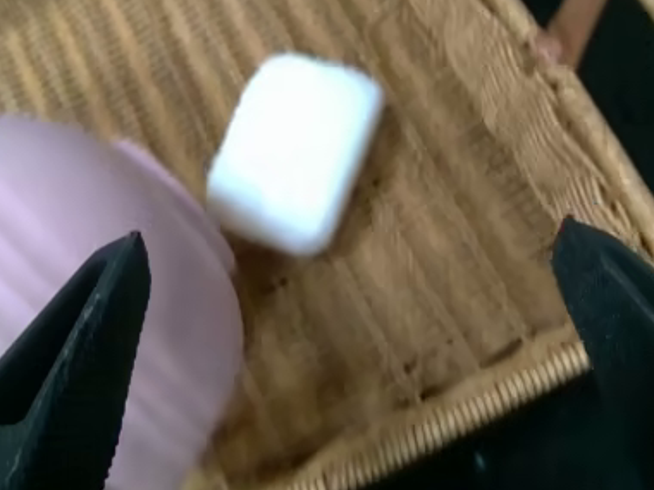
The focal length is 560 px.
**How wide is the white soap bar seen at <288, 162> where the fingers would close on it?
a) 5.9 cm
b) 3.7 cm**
a) 5.9 cm

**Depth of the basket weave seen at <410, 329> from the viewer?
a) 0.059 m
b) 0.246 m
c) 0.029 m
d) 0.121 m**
b) 0.246 m

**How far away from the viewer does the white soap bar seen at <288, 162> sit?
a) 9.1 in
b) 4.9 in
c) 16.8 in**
a) 9.1 in

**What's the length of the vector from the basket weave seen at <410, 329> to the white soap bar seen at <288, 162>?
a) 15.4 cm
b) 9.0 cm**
b) 9.0 cm

